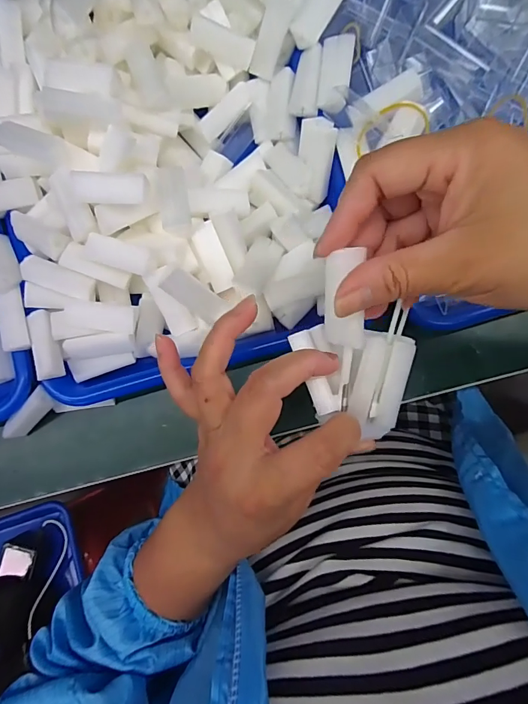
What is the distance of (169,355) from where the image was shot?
0.693ft

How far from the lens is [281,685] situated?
0.638 ft

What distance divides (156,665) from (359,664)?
0.424 feet

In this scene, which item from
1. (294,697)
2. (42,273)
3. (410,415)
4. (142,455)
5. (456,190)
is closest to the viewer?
(456,190)

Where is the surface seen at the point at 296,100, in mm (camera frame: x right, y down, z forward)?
(22, -179, 287)

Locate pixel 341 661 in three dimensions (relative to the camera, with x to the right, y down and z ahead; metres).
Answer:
(0.038, 0.157, 0.206)

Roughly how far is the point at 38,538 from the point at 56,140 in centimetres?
55.5

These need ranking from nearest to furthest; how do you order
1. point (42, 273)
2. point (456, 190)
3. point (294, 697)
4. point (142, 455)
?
point (456, 190), point (294, 697), point (42, 273), point (142, 455)

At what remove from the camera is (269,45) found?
0.281 meters

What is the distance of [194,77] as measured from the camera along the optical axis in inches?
11.72

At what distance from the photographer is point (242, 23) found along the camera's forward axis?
28.8 cm

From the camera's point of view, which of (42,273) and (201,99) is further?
(201,99)

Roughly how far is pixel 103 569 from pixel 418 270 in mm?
280

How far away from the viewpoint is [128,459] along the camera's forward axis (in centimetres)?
28.9

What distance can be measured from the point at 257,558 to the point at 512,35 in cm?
41.2

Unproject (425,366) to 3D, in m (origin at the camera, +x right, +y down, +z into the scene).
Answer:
(0.116, 0.011, 0.301)

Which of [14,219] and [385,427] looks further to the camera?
[14,219]

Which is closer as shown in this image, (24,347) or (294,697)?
(294,697)

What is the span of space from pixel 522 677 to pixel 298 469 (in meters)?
0.133

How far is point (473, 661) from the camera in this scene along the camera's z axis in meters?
0.196

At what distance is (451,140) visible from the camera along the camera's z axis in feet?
0.506

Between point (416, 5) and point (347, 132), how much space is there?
0.102 m

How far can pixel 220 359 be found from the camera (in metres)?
0.193
